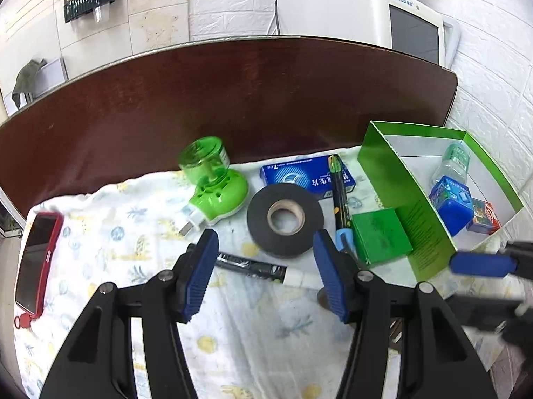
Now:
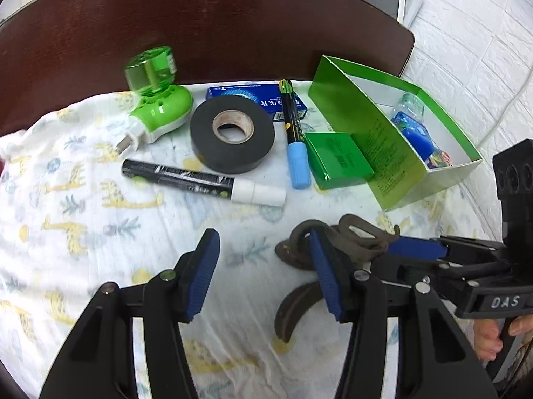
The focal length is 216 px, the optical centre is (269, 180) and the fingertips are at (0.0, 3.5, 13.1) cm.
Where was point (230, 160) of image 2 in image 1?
[282, 248]
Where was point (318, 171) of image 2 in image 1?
[361, 254]
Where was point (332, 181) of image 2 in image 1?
[372, 264]
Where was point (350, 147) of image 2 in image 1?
[393, 224]
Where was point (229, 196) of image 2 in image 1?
[282, 282]
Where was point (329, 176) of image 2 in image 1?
[369, 261]
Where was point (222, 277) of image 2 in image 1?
[271, 345]
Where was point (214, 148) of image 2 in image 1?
[269, 238]
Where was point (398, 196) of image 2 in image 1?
[433, 272]
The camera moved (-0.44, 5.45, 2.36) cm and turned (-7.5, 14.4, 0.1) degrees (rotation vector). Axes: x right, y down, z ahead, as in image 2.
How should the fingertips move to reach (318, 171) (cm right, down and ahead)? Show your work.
In image 1: (361, 254)
Lens distortion: too large to triangulate
Depth by eye ≈ 19.1 cm
Right of the camera ≈ 4.5 cm
Down from the camera ≈ -0.8 cm
From the fingertips = (right, down, depth) - fingertips = (4.5, -0.8, 19.1) - (0.0, 3.5, 13.1) = (4.5, -4.3, 6.0) cm
Between the fingers? no
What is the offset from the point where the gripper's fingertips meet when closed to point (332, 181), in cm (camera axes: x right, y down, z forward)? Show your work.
In image 1: (372, 264)
Lens distortion: too large to triangulate
Depth by eye ≈ 18.4 cm
Right of the camera ≈ 5.6 cm
Down from the camera ≈ 0.1 cm
From the fingertips = (right, down, depth) - fingertips = (5.6, 0.1, 18.4) - (0.0, 3.5, 13.1) = (5.6, -3.4, 5.3) cm
Between the fingers? no
